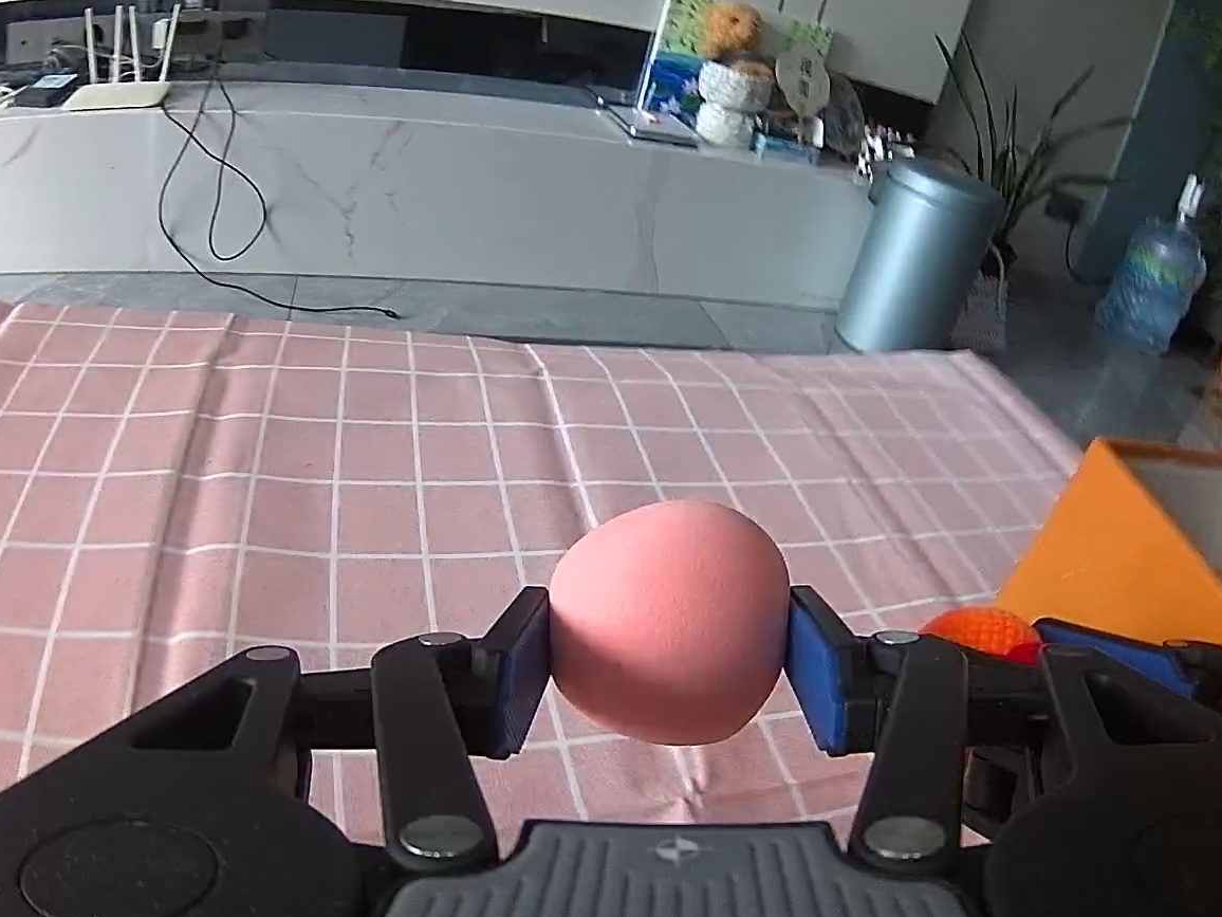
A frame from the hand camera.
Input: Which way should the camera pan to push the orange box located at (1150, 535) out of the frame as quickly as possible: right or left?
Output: left
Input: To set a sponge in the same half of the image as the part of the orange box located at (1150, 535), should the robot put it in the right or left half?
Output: right
